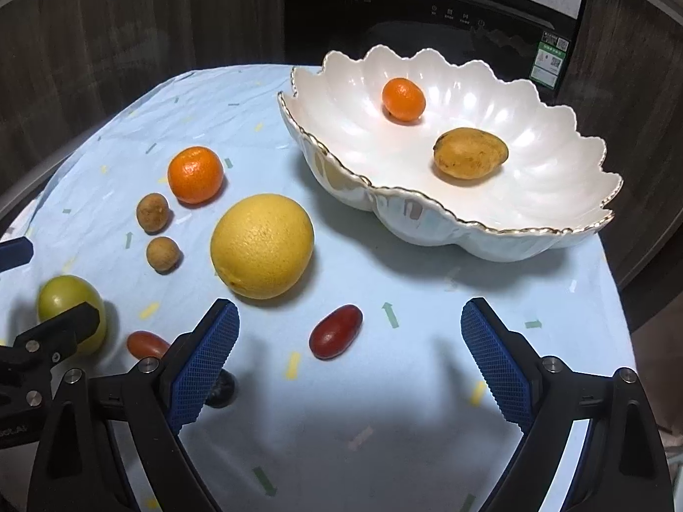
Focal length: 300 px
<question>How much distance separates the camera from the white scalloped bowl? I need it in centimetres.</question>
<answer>12.6</answer>
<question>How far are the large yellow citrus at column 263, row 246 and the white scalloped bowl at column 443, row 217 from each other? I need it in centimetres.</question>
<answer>8.2</answer>
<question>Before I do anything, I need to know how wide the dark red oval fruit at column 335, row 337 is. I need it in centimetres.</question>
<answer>1.9</answer>
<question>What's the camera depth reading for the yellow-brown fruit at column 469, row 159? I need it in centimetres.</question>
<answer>21.3</answer>
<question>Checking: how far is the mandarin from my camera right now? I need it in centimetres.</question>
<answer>19.6</answer>
